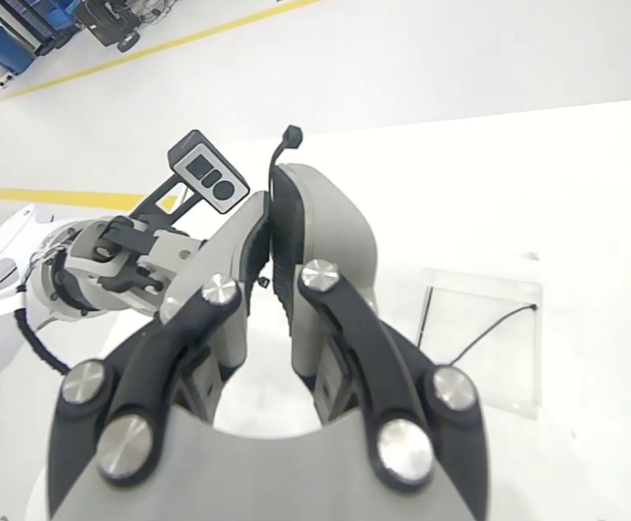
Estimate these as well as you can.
Could you estimate how far the spot at pixel (185, 95) is from the camera? No need to be exact. Say it as you would aloud.
Answer:
Two hundred fourteen centimetres
Please report the distance between the lens and the spot at pixel (252, 427). No need to be exact. Say it as you would aloud.
Answer:
Forty-one centimetres
Estimate depth: the spot at pixel (518, 80). No need to be exact. Say it as you would aloud.
Answer:
One hundred thirty-one centimetres
Distance from the spot at pixel (252, 427) to the spot at pixel (235, 156)? No need to be exact. Say it as you would aloud.
Answer:
Forty-one centimetres
Depth check: which is nearer the camera, the spot at pixel (235, 156) or the spot at pixel (590, 194)?
Answer:
The spot at pixel (590, 194)
How far into the scene is the spot at pixel (355, 408), counting from the camera? No need to be exact. Say it as you would aloud.
Answer:
Eight centimetres
how far away is the spot at pixel (368, 310) from the camera in this shot
No need to be exact. Say it as you would aloud.
Answer:
Nine centimetres
If you stretched a string from the spot at pixel (590, 194) straight to the spot at pixel (355, 408), how long would it be? No need to be exact. Say it as you would aloud.
Answer:
Forty-one centimetres
